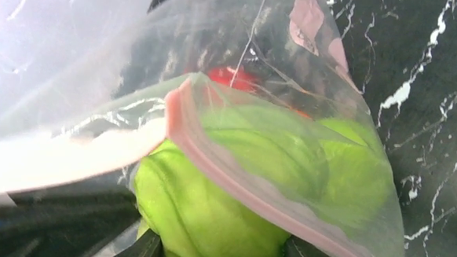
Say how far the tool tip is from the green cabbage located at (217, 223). about 0.042 metres
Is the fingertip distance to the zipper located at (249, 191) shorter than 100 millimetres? yes
